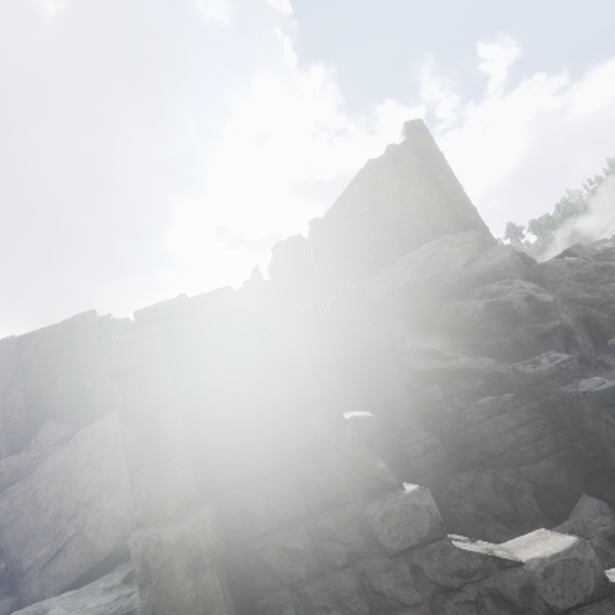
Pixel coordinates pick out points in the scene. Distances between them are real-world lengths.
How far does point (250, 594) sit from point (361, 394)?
35.0 feet

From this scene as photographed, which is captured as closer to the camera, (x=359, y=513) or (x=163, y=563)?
(x=163, y=563)

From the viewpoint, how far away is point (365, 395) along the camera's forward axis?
15.3 metres

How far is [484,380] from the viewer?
18.5 metres

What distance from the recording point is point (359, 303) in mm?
15462

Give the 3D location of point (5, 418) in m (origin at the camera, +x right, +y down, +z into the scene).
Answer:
(-16.39, 5.96, 24.79)

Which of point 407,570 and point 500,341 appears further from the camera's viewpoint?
point 500,341

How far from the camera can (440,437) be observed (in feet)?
49.6

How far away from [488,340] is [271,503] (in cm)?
1736

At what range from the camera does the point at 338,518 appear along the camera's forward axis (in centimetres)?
500

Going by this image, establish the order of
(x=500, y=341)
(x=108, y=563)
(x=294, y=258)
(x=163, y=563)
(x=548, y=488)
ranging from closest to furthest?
1. (x=163, y=563)
2. (x=548, y=488)
3. (x=108, y=563)
4. (x=500, y=341)
5. (x=294, y=258)

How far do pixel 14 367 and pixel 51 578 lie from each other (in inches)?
481

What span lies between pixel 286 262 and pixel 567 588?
38.1 m

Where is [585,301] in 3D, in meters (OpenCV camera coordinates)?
(11.71, -0.43, 22.36)

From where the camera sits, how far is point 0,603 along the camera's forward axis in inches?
688

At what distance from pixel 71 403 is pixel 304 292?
55.2 ft

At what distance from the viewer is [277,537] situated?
491cm

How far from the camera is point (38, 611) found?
45.6 ft

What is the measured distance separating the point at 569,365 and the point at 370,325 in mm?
5842

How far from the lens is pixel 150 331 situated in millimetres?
5165

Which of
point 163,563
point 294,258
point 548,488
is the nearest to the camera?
point 163,563

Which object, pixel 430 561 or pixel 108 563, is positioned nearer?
pixel 430 561

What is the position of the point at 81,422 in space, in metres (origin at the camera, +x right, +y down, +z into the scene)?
(-12.38, 6.21, 25.51)
